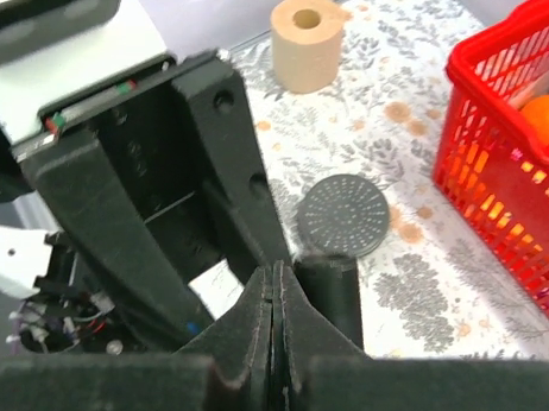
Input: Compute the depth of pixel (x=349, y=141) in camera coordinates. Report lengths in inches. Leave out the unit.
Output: 27.9
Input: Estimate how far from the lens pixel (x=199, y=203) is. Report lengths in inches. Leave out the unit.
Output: 7.6
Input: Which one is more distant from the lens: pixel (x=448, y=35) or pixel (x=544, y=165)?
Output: pixel (x=448, y=35)
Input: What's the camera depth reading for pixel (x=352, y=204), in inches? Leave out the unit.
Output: 24.7
